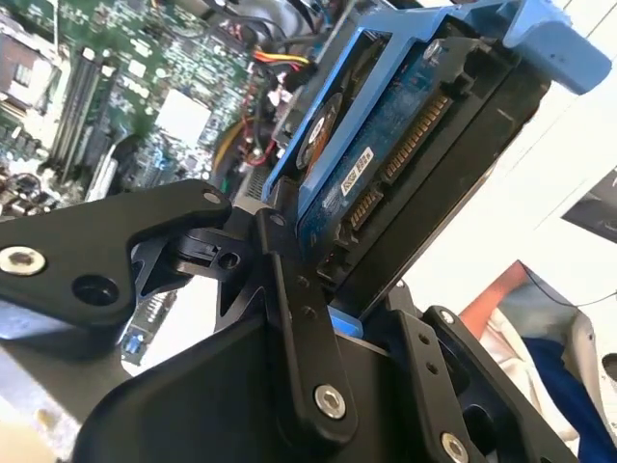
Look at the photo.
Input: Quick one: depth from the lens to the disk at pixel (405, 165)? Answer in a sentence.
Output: I'd say 9.5 cm.
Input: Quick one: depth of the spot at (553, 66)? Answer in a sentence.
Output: I'd say 7.6 cm.
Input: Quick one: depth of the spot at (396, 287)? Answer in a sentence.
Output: I'd say 11.6 cm.
